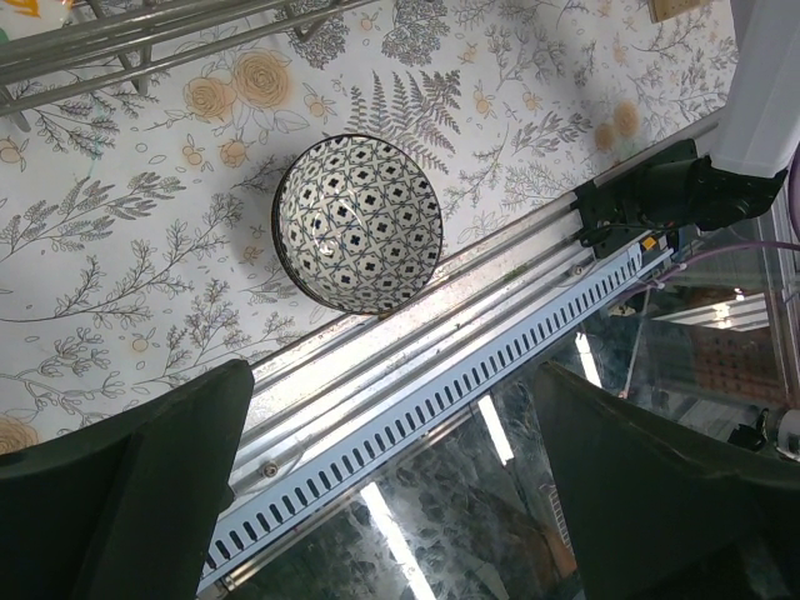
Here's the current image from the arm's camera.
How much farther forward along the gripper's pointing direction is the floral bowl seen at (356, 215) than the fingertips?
20 cm.
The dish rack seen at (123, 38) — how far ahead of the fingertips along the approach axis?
10 cm.
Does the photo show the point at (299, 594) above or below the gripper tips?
Below.
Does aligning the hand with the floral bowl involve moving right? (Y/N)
N.
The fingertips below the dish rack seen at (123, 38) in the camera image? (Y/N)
Y.
